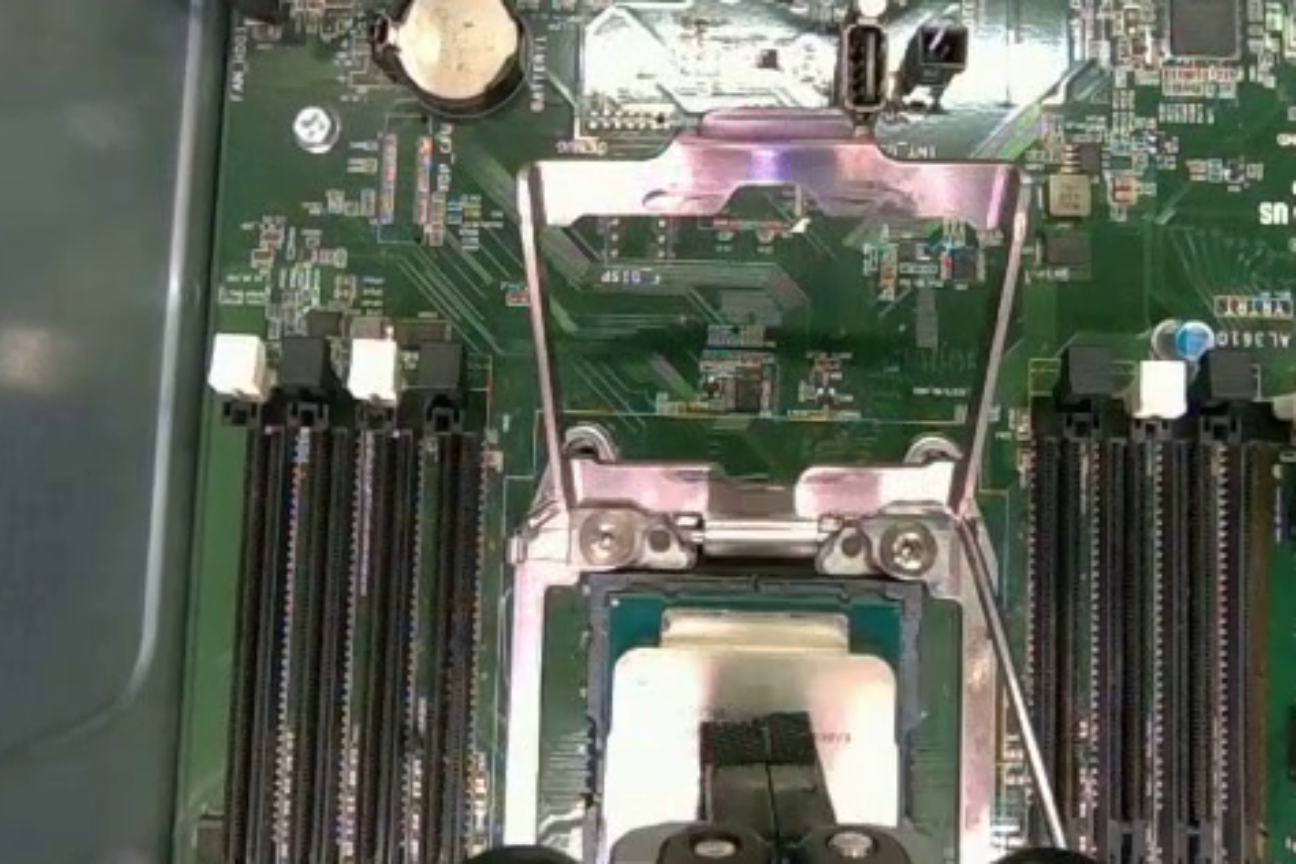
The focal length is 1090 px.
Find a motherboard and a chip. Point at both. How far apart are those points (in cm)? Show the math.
Motherboard: pixel (991, 340), depth ~ 17.4 cm
Chip: pixel (1204, 12), depth ~ 17.9 cm
Gap in the image plane ~ 6.6 cm
Depth gap = 17.9 - 17.4 = 0.5 cm
Straight-line distance = sqrt(gap in the image plane**2 + depth gap**2) = sqrt(6.6**2 + 0.5**2) = 6.6 cm
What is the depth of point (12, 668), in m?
0.13
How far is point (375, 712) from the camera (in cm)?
16.8
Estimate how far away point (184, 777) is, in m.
0.17
